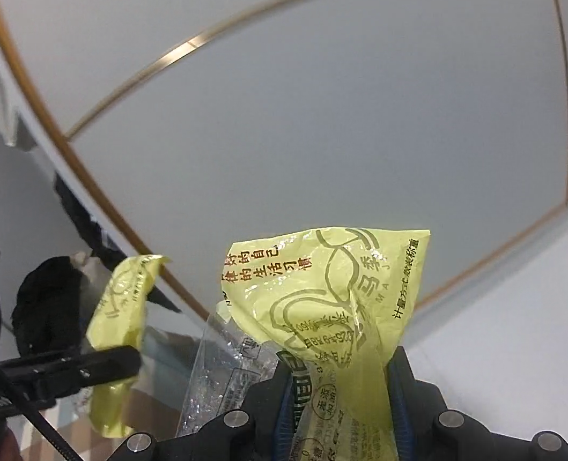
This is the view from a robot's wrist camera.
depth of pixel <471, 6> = 34.6 cm
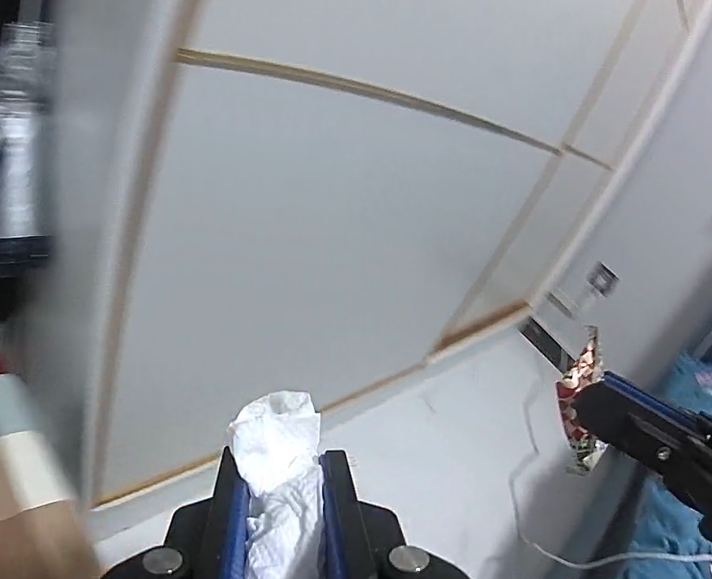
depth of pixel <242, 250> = 42.7 cm
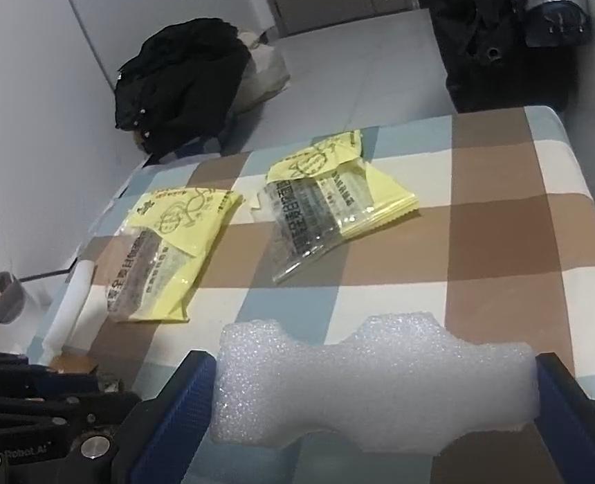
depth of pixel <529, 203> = 22.7 cm
